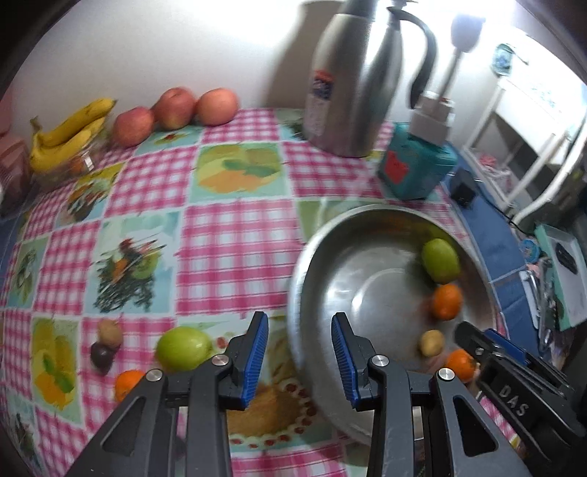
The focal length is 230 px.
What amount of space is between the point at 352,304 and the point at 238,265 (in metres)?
0.109

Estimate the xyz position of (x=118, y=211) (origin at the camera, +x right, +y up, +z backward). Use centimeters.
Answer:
(-21.9, 5.8, -20.8)

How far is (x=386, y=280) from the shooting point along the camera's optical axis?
213mm

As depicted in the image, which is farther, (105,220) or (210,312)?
(105,220)

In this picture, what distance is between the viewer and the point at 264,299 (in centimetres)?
18.9

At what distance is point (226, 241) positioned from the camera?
0.209 m

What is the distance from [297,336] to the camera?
0.481 feet

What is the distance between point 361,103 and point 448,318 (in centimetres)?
27.3

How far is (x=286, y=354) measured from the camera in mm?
169

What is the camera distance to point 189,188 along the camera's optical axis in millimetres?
235

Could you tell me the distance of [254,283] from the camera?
0.194 meters

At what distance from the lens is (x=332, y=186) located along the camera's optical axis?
264 millimetres

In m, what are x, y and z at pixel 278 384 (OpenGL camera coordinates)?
(-0.015, -0.099, -0.156)

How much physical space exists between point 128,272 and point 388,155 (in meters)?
0.335

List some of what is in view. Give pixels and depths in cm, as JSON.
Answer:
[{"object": "checked desk", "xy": [220, 239], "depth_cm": 21.0}]

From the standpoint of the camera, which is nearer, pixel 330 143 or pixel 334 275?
pixel 334 275

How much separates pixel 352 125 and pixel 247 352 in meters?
0.299

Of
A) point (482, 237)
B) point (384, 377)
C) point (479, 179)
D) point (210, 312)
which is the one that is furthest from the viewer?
point (479, 179)
